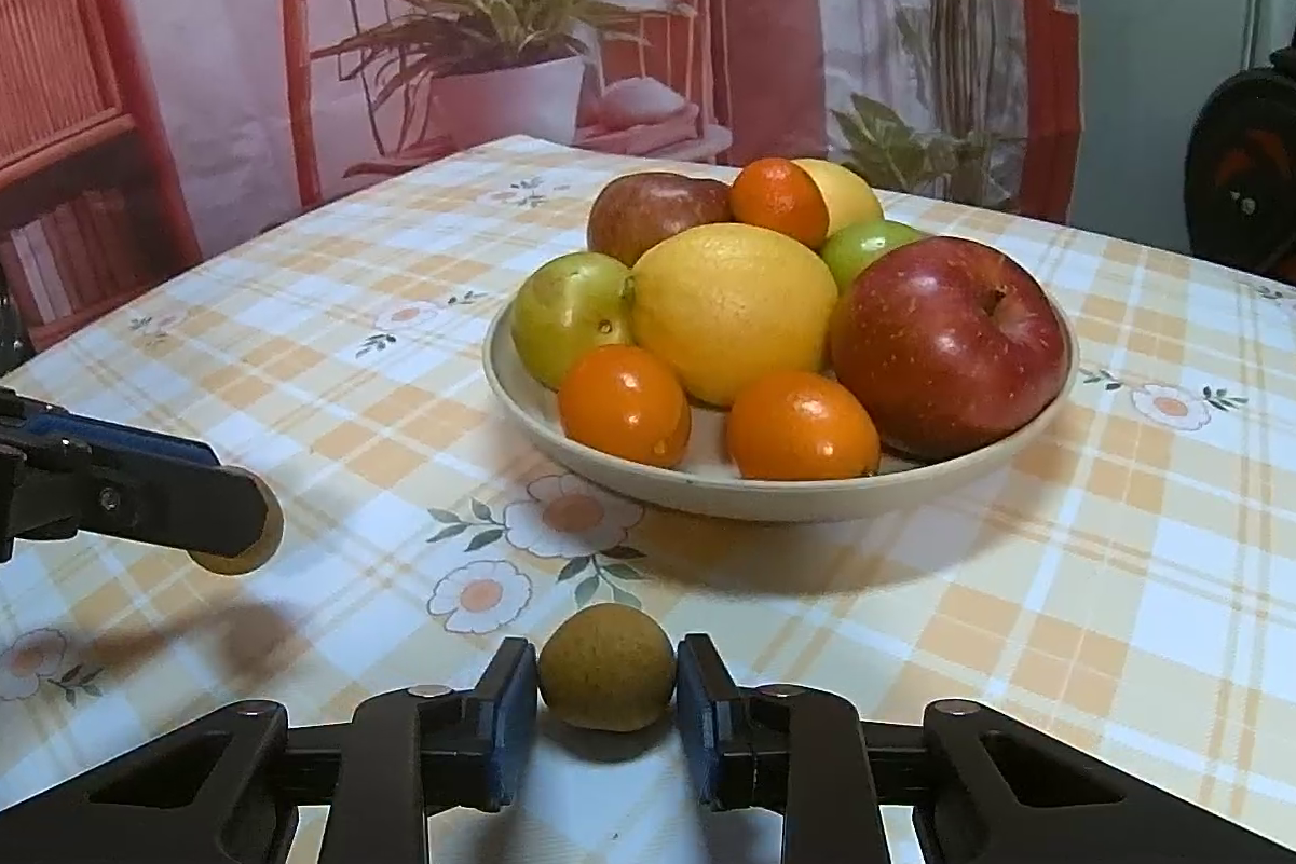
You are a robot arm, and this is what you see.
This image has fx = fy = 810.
[request] Where would the red apple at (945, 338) land, top or bottom, once the image is given a quarter-turn counterclockwise?
[reply] top
[request] Imagine arms parked at each side of the frame. Which arm, left or right, would need to stretch more to reach the red apple?
[reply] left
